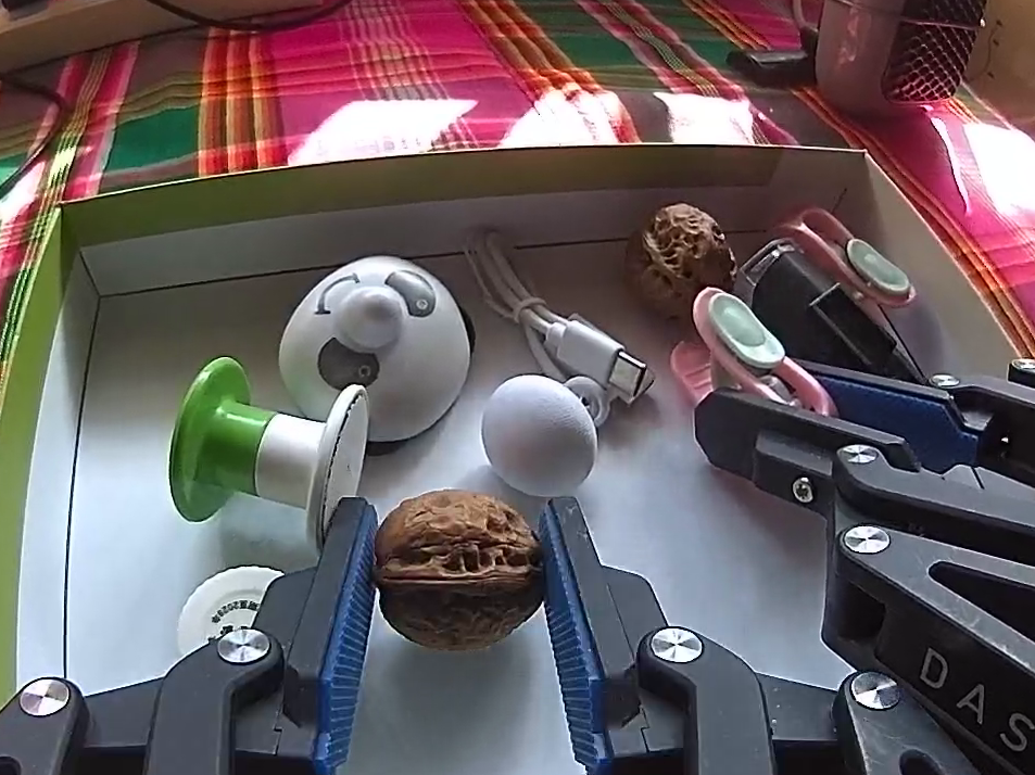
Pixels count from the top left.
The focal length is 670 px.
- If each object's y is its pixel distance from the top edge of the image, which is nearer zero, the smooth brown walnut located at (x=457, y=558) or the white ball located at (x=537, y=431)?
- the white ball
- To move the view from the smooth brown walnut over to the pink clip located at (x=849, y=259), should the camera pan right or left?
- right
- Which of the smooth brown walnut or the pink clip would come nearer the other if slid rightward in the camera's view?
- the smooth brown walnut
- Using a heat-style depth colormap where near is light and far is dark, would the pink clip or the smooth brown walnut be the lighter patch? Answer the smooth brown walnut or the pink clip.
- the smooth brown walnut
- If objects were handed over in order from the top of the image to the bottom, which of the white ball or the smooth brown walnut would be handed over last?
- the smooth brown walnut
